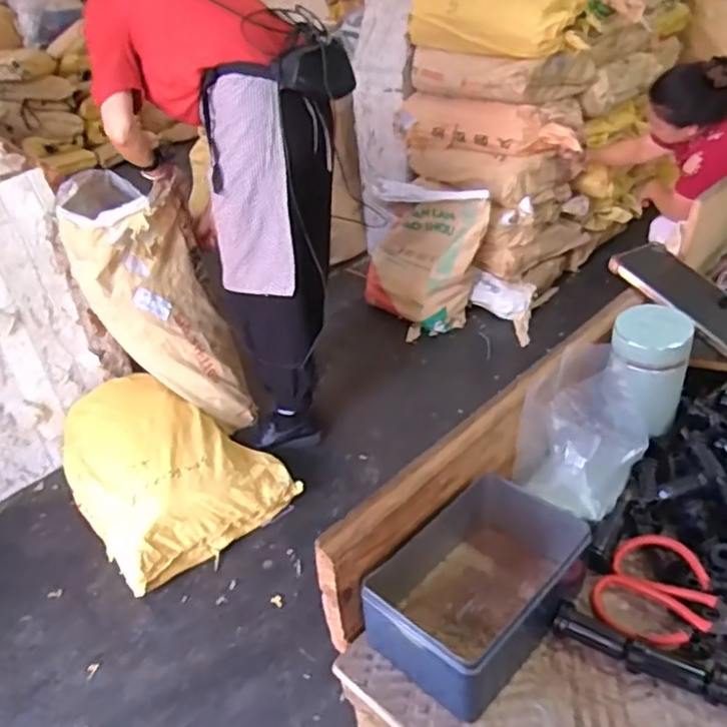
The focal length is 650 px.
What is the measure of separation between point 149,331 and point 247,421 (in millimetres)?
407

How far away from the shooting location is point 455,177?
2.359m

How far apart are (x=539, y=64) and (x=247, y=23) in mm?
1084

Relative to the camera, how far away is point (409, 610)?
48.0 centimetres

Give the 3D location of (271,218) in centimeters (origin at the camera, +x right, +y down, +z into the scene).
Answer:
(-20.4, -32.2, 145.3)

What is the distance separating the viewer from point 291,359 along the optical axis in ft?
5.367

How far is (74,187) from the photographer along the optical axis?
5.389 feet

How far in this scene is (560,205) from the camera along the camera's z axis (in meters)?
2.366

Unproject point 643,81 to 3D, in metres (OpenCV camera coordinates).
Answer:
(1.065, -1.072, 2.481)

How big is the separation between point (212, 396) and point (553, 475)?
4.505 ft

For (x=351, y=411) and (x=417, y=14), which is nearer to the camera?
(x=351, y=411)

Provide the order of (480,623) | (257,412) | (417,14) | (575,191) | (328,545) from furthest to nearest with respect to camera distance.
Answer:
(575,191)
(417,14)
(257,412)
(480,623)
(328,545)

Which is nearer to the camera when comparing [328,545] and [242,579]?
[328,545]

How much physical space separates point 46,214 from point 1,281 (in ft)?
0.651

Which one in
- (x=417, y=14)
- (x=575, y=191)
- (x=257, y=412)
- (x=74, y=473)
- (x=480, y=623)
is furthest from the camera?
(x=575, y=191)

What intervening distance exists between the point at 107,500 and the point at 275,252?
71.8 centimetres

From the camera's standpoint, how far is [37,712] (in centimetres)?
125.3

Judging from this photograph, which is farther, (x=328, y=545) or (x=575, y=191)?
(x=575, y=191)

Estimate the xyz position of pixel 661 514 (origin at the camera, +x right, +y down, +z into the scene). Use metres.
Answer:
(0.245, 0.124, 0.536)

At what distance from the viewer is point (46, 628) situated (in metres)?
1.392

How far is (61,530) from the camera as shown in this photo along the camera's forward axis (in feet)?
5.320

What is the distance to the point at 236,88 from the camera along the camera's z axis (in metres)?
1.326

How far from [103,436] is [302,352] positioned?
572 mm
